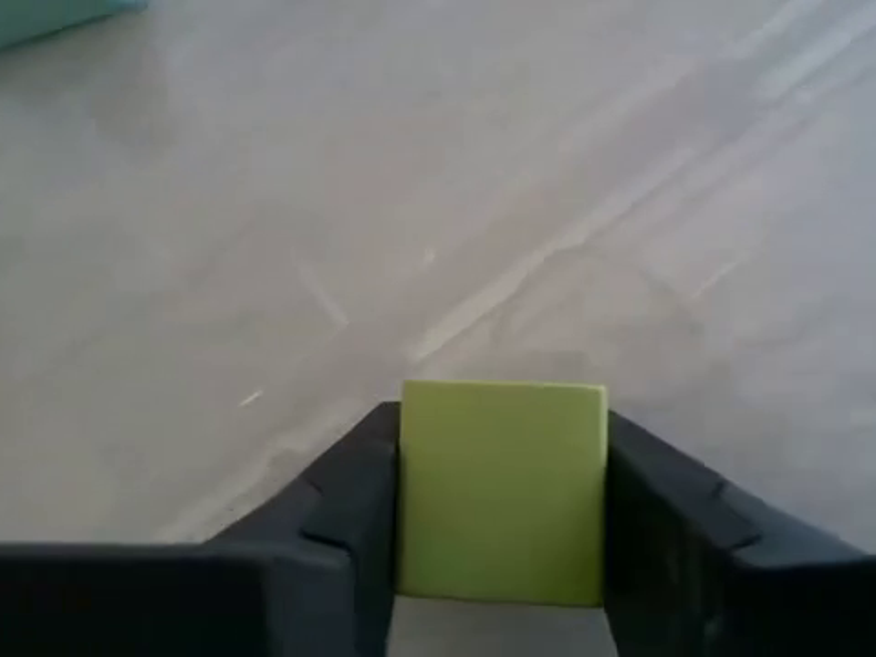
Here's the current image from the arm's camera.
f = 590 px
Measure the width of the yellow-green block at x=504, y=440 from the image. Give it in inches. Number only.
1.1
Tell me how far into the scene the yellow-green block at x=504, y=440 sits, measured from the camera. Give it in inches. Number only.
3.4
